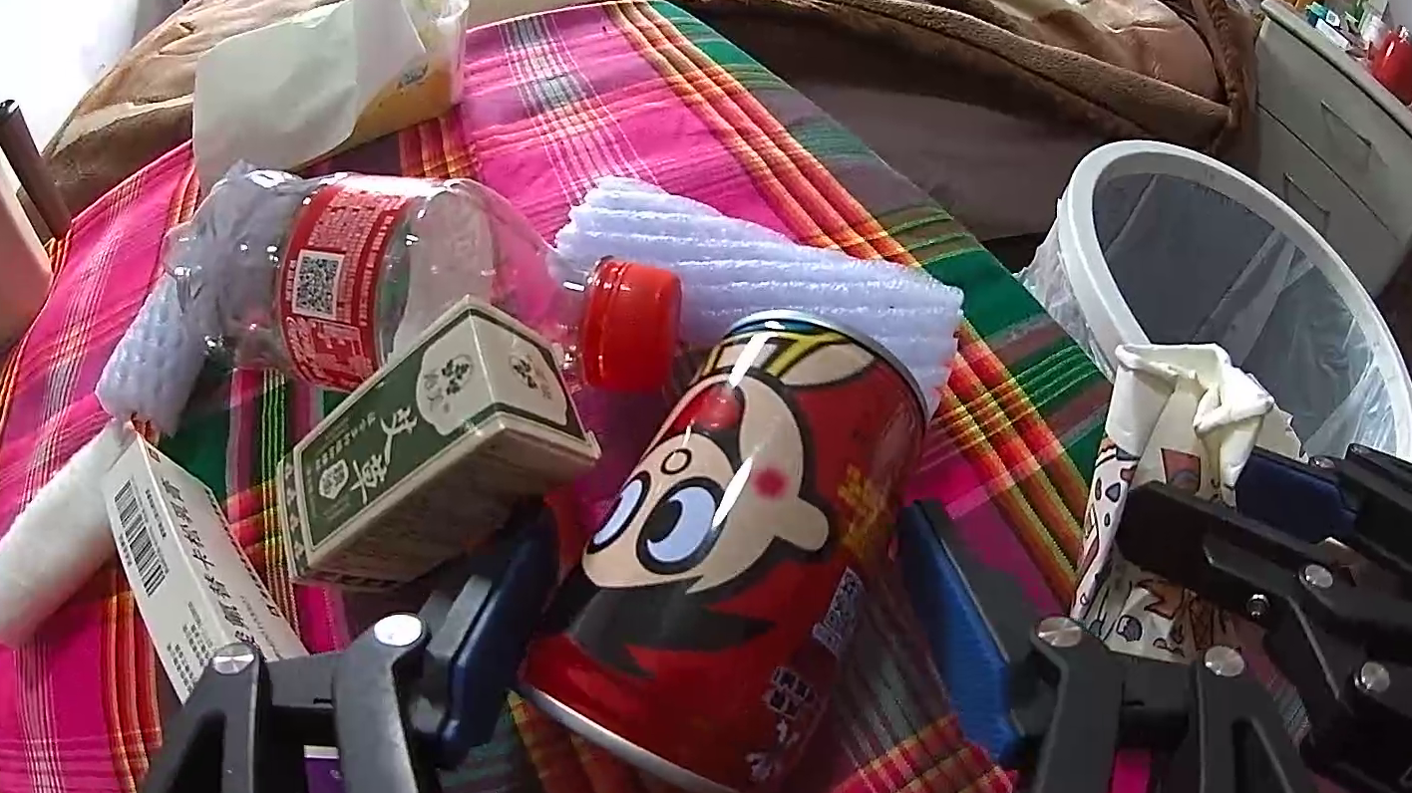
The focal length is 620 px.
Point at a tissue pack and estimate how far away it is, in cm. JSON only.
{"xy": [337, 62], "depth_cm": 20.5}
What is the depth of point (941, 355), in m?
0.141
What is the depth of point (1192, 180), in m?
0.271
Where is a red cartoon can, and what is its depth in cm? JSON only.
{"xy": [736, 540], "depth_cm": 9.0}
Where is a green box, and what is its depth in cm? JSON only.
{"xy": [437, 450], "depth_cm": 9.5}
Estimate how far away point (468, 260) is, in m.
0.122
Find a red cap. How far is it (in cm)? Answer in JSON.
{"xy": [630, 327], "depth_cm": 13.4}
